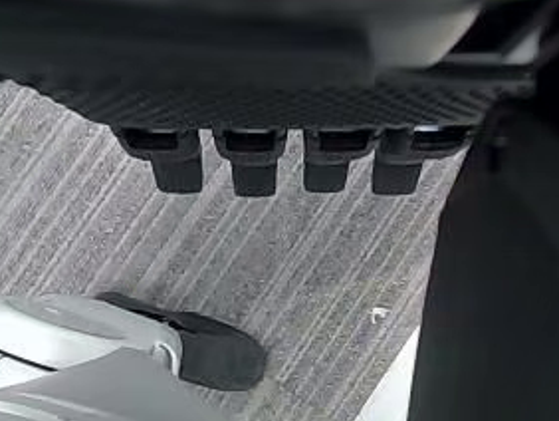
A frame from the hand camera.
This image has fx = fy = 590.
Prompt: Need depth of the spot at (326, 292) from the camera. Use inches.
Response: 25.4

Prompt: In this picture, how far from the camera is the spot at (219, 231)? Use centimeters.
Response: 63.1

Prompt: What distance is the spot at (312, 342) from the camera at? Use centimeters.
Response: 64.0

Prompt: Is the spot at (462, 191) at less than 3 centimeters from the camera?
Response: no

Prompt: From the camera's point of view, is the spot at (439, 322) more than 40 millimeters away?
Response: yes

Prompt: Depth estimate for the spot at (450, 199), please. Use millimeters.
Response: 69

